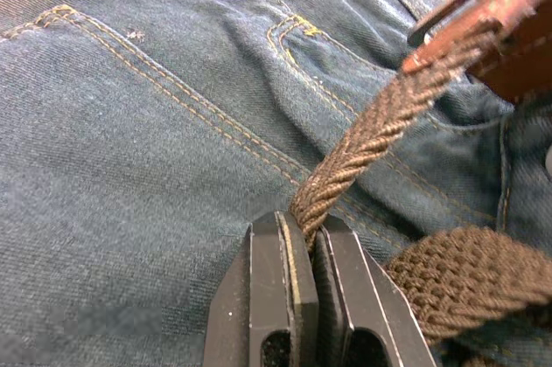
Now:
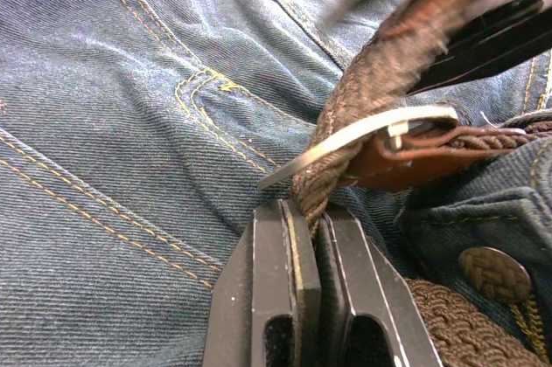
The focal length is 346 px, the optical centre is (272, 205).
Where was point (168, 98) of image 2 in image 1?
[261, 38]
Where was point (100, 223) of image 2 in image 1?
[211, 124]
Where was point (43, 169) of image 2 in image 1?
[172, 85]
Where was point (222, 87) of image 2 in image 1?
[306, 32]
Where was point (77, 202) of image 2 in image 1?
[195, 109]
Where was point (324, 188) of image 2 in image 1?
moved
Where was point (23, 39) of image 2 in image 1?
out of view
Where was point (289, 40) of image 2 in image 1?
out of view
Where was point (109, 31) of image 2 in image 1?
out of view
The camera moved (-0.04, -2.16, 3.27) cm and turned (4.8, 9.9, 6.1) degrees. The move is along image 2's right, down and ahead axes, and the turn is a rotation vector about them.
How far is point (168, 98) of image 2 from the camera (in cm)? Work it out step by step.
Same point in image 1: (261, 38)
Lens distortion: small
With the camera's turn undone = (261, 38) rotated by (-4.8, -9.9, -6.1) degrees = (186, 74)
Shift in y = 74 - 98 = -24 px
Pixels from centre = 74 - 205 = -131 px
Depth = (focal length * move down - pixels from centre * move ahead) / shift = (346 * (-2.16) - (-131) * 3.27) / (-24) = (-747.36 - (-428.37)) / (-24) = -318.99 / (-24) = 13.3 cm
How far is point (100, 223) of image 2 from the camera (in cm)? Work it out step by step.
Same point in image 1: (211, 124)
Lens distortion: small
With the camera's turn undone = (211, 124) rotated by (-4.8, -9.9, -6.1) degrees = (141, 161)
Shift in y = 161 - 223 = -62 px
Pixels from centre = 161 - 205 = -44 px
Depth = (focal length * move down - pixels from centre * move ahead) / shift = (346 * (-2.16) - (-44) * 3.27) / (-62) = (-747.36 - (-143.88)) / (-62) = -603.48 / (-62) = 9.7 cm
